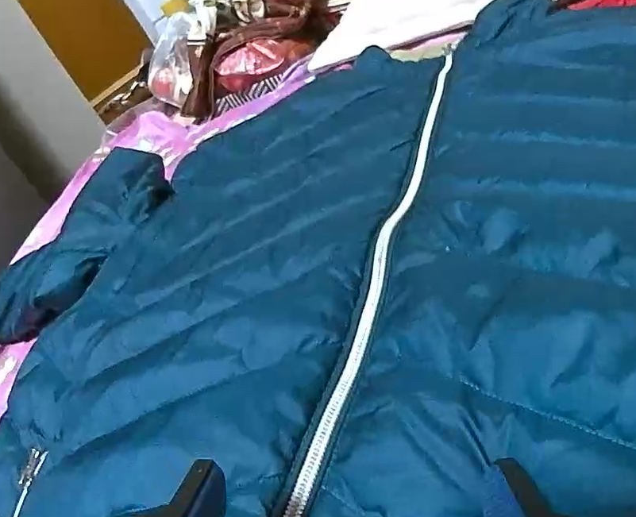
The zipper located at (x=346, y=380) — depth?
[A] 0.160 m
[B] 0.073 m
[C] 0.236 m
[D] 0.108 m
[A] 0.160 m
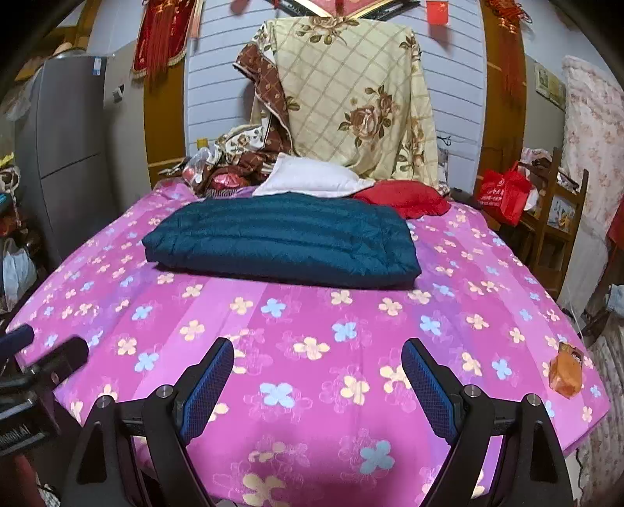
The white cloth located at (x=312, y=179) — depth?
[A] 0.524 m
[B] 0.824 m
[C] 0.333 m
[B] 0.824 m
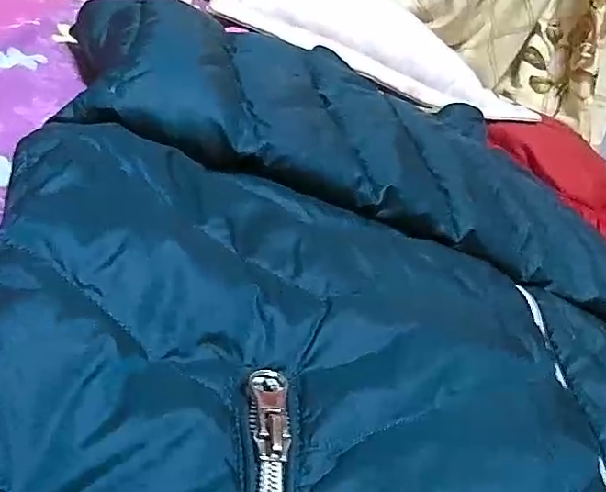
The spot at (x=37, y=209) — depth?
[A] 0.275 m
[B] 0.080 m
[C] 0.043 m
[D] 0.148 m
[D] 0.148 m
